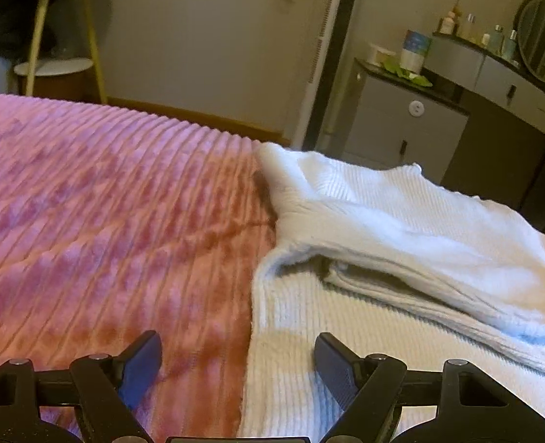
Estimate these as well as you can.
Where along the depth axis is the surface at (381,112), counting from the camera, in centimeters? 116.8 centimeters.
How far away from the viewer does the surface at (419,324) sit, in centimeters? 19.2 centimeters.
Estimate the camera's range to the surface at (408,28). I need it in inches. 51.3 inches.
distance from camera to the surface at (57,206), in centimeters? 22.3 centimeters.
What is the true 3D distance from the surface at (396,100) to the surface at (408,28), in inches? 18.3 inches.
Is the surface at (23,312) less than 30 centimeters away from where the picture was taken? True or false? True.
